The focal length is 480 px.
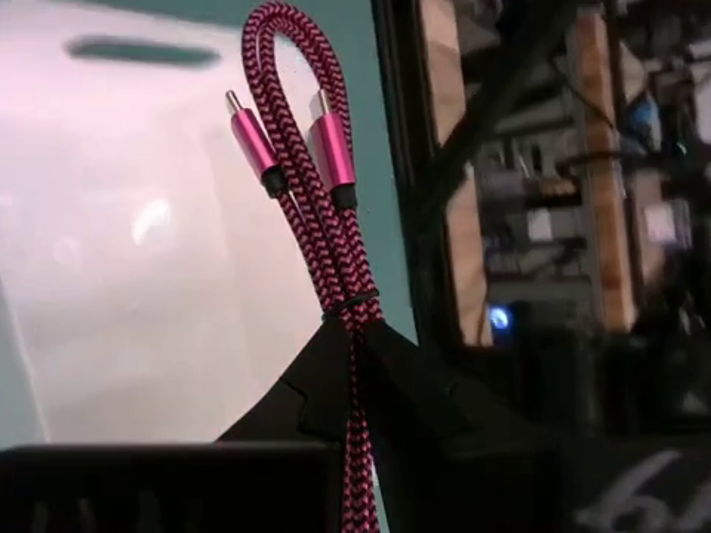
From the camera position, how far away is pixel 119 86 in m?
0.193

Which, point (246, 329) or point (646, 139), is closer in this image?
point (246, 329)

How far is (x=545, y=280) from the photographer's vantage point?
4.299 ft

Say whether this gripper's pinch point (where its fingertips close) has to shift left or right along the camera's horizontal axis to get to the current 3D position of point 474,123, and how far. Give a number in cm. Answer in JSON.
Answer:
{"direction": "right", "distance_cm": 7.9}

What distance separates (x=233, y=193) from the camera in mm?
250

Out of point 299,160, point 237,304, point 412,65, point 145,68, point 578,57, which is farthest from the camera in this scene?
point 578,57

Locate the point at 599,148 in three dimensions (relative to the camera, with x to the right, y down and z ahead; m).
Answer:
(0.554, -0.269, 1.140)

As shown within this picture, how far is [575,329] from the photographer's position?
34.5 centimetres

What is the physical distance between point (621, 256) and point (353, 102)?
1032 mm

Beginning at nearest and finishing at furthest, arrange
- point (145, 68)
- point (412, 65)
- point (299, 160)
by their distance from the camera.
point (299, 160)
point (145, 68)
point (412, 65)

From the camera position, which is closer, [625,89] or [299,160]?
[299,160]

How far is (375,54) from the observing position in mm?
362

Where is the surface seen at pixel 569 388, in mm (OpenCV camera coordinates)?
(144, 83, 338)

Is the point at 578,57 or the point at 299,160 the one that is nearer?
the point at 299,160

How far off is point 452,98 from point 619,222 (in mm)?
881

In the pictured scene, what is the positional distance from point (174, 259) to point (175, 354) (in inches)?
1.79

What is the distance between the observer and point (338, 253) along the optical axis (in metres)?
0.104

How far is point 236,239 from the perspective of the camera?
251mm

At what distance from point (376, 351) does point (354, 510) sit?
3.3cm

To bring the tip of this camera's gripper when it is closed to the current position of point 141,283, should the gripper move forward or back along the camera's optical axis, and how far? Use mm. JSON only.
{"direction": "forward", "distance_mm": 104}

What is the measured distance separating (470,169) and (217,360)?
222mm

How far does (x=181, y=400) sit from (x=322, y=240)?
15.8cm

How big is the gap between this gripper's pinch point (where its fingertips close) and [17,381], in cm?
14.4

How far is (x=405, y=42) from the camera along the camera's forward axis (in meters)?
0.388

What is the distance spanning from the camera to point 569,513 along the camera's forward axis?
3.8 cm

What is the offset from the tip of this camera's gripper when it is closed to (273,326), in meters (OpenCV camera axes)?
(-0.046, 0.015, 0.148)

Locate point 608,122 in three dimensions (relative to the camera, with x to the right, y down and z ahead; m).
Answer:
(0.584, -0.336, 1.161)
